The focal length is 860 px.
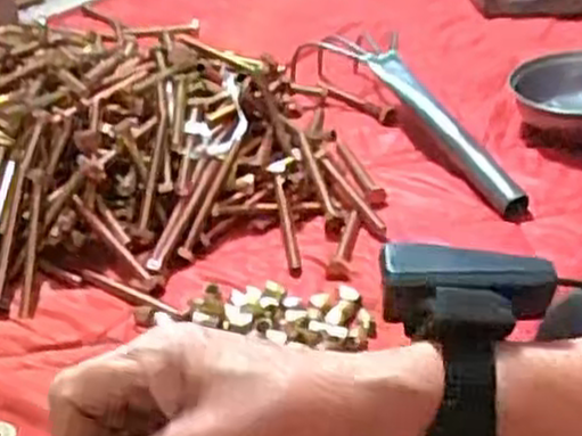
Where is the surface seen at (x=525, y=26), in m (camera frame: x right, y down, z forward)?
(0.277, -0.226, 1.014)

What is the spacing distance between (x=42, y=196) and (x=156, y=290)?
10.7 cm

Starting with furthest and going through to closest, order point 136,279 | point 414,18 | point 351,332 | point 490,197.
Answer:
1. point 414,18
2. point 490,197
3. point 136,279
4. point 351,332

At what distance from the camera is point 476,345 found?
1.114ft

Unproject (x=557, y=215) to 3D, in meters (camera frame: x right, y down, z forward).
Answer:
(0.207, -0.002, 0.666)

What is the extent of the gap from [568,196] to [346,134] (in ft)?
0.667

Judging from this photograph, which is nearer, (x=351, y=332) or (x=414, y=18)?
(x=351, y=332)

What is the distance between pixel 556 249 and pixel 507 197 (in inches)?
2.35

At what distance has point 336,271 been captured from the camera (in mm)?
603

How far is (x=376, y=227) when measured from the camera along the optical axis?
653 millimetres

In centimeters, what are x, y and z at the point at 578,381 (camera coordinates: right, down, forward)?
(11.2, 6.4, 33.6)

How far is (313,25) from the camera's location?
1.022 meters

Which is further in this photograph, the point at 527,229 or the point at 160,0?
the point at 160,0

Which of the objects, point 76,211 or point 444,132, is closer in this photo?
point 76,211

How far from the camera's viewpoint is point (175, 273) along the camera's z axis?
607mm

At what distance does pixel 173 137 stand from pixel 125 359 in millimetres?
354

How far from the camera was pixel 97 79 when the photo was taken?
725 mm

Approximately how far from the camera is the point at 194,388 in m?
0.324

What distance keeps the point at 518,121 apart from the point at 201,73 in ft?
0.956

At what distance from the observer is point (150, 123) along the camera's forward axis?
687mm

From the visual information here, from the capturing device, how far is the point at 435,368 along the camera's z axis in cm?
33.3

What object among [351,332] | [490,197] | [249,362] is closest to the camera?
[249,362]

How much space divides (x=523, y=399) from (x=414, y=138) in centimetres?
44.9
